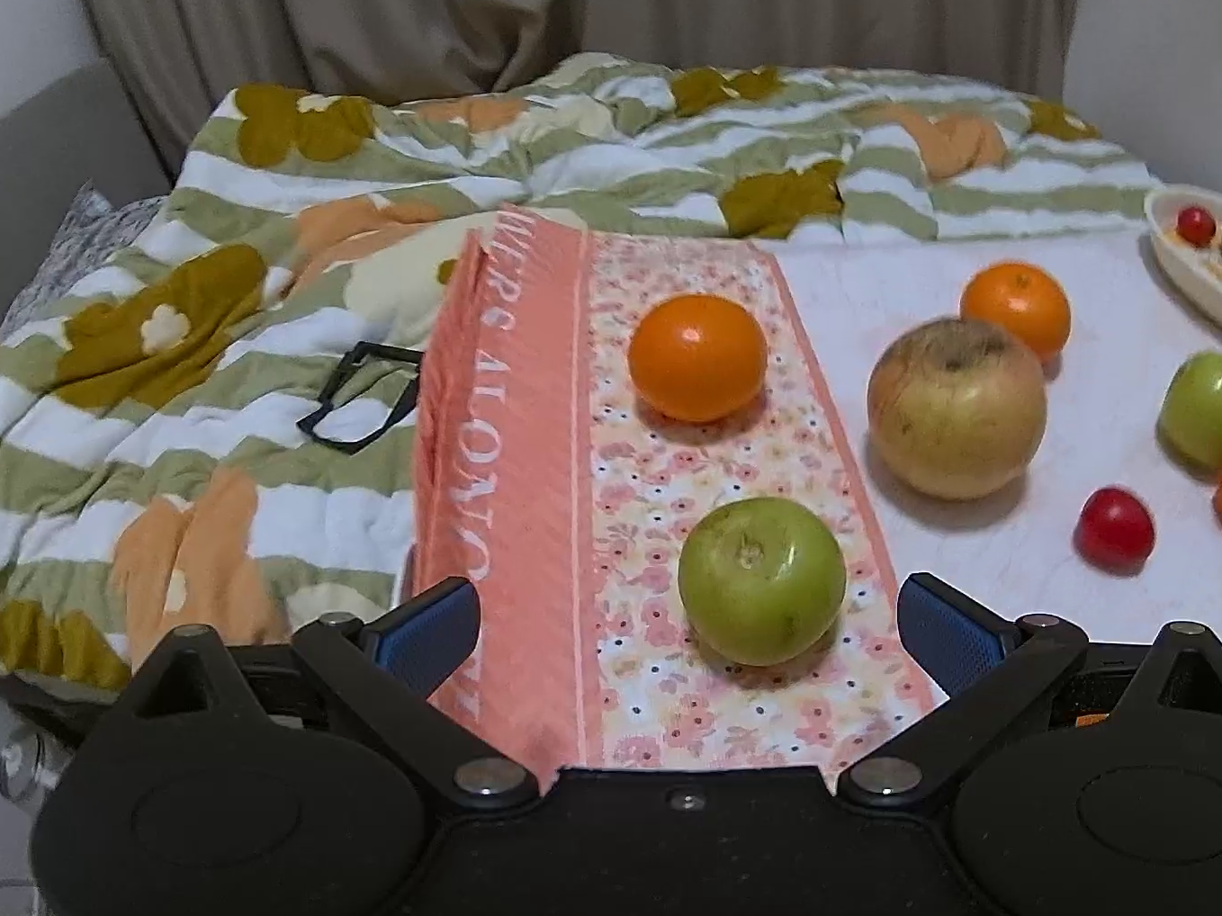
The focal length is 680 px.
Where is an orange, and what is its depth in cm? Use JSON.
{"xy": [696, 353], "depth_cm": 27.1}
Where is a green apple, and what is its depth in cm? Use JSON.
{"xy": [760, 568], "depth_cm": 19.2}
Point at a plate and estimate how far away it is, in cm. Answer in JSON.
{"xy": [1185, 267], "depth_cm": 32.8}
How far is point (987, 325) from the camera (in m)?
0.243
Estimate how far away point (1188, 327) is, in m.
0.335
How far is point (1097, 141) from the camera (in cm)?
97.4
